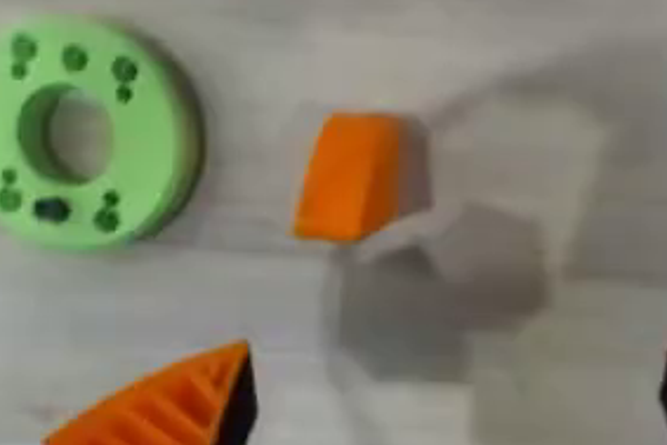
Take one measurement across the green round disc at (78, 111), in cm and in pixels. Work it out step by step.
Actual span ≈ 8.4 cm
Edge pixels: (78, 20), (78, 248)
Apparent span = 248 - 20 = 228 px
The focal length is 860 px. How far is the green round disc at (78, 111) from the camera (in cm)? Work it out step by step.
Depth = focal length · actual span / apparent span = 860 · 8.4 / 228 = 31.7 cm
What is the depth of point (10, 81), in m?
0.321
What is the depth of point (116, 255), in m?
0.352
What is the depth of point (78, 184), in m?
0.339
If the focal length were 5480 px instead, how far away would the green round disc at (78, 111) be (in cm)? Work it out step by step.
Depth = focal length · actual span / apparent span = 5480 · 8.4 / 228 = 201.9 cm
